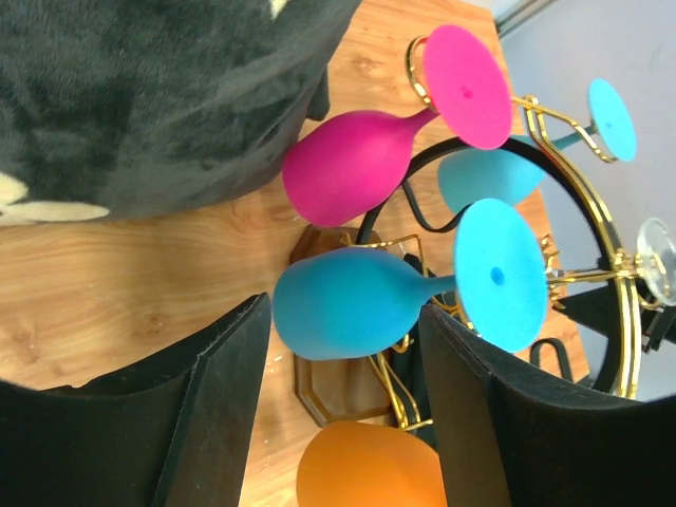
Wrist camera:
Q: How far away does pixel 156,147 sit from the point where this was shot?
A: It's about 20.7 centimetres away.
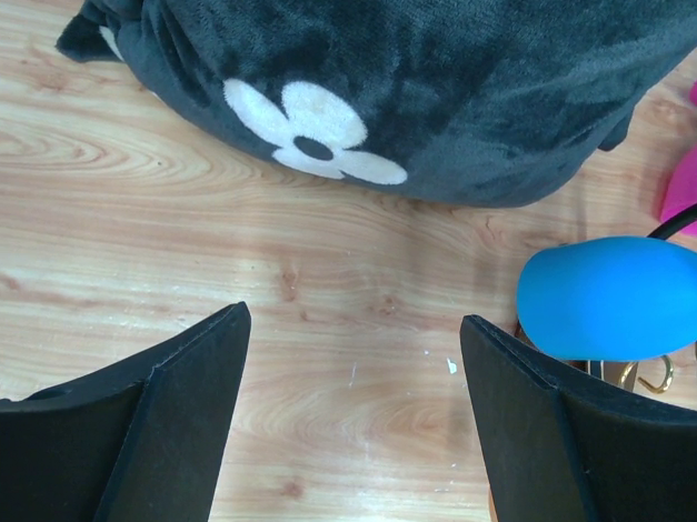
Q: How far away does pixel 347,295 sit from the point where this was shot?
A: It's about 38.9 centimetres away.
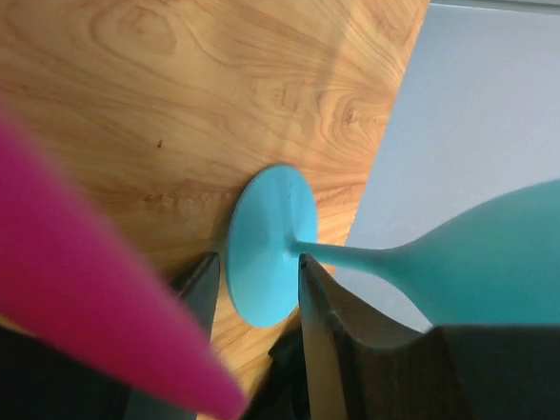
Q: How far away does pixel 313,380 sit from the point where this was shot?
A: It's about 9.6 centimetres away.
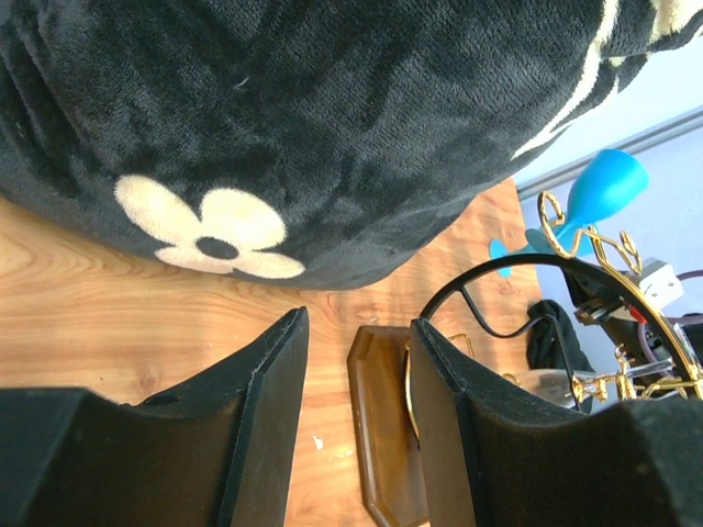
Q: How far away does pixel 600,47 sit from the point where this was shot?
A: It's about 19.7 centimetres away.
